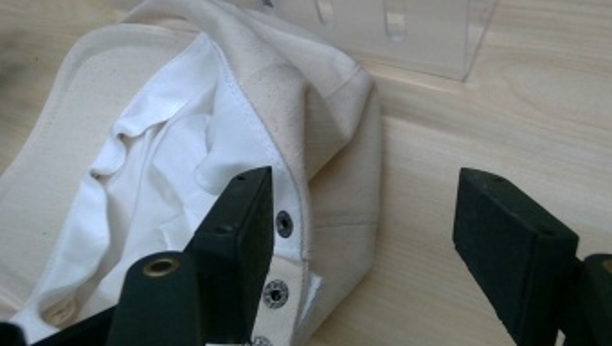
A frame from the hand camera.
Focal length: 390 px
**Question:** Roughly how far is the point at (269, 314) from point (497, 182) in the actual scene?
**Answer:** ~8.4 cm

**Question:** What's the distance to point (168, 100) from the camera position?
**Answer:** ~23.3 cm

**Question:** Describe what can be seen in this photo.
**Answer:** A cream-coloured fabric cap with a white lining and metal snaps lies on a pale wooden surface. Two dark gripper fingers reach in from the bottom, one overlapping the cap and the other over the bare surface. Part of a clear plastic item with slots is visible at the top.

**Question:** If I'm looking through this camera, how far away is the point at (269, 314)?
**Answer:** ~13.1 cm

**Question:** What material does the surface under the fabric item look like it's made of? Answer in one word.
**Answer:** Wood

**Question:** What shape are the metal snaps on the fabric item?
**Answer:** Round

